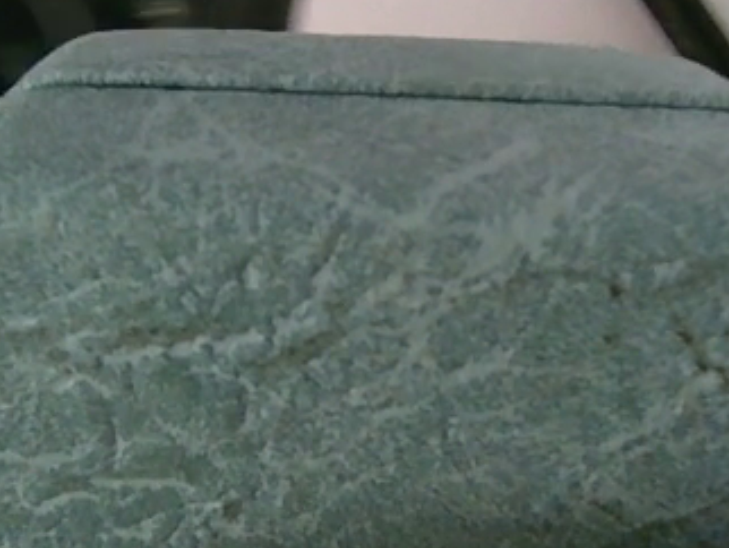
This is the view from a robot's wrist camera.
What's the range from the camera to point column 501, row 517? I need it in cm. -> 7.0cm
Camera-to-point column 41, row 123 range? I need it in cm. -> 6.2cm
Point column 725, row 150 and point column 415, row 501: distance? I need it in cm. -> 3.5cm
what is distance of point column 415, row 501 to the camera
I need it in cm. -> 6.9cm
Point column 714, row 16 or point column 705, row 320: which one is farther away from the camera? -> Point column 714, row 16
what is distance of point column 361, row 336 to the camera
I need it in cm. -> 6.3cm
